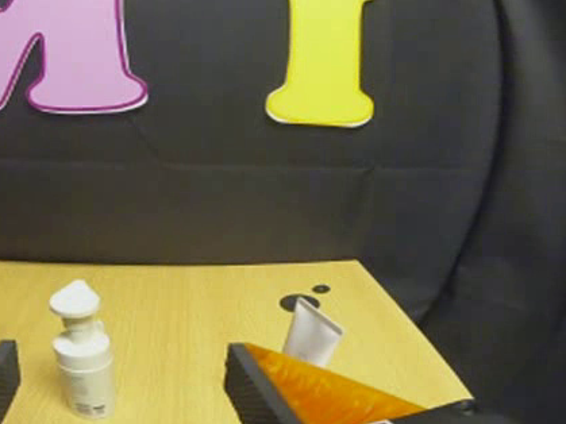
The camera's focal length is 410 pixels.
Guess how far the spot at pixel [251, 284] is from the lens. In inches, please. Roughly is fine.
Depth: 23 in.
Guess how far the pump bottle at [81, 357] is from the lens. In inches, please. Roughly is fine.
Depth: 10 in.
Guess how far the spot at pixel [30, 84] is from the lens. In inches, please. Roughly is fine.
Depth: 16 in.
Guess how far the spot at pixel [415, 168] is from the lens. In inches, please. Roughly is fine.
Depth: 26 in.
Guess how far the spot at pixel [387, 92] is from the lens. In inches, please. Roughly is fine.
Depth: 23 in.
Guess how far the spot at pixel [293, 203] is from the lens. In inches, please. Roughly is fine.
Depth: 24 in.
